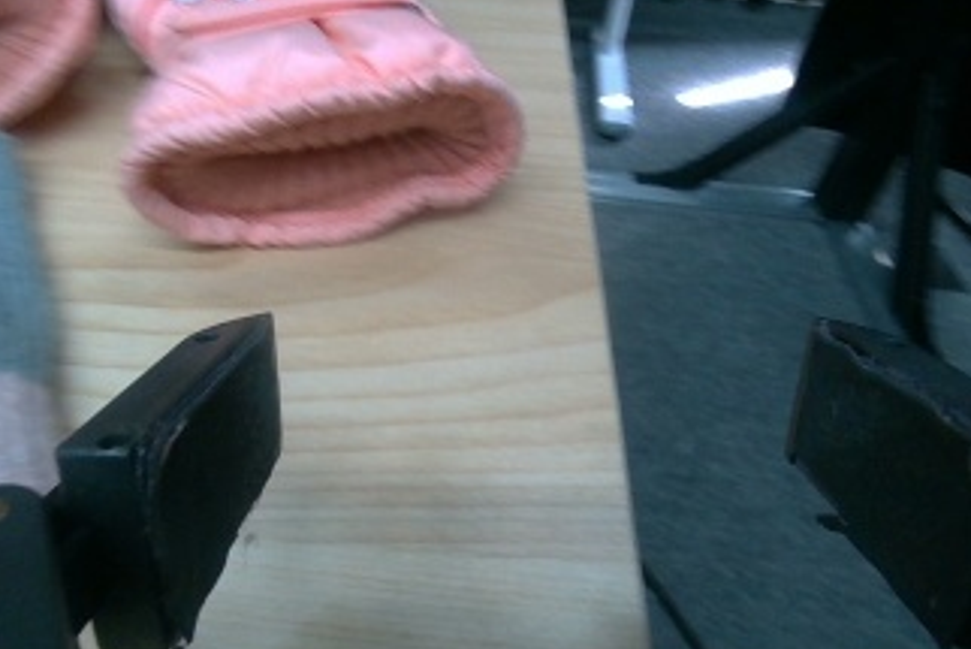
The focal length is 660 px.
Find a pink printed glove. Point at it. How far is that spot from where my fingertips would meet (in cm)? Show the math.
Where the fingertips would meet: pixel (521, 360), depth ≈ 11.2 cm
Pink printed glove: pixel (327, 119), depth ≈ 15.3 cm
Forward = object depth - fingertip depth = 15.3 - 11.2 = 4.1 cm
Right of the fingertips ≈ -4.2 cm
Down from the fingertips ≈ -5.4 cm
Straight-line distance = sqrt(forward^2 + right^2 + down^2) = sqrt(4.1^2 + (-4.2)^2 + (-5.4)^2) = 8.0 cm
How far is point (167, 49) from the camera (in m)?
0.178
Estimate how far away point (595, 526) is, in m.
0.130
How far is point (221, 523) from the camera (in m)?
0.077
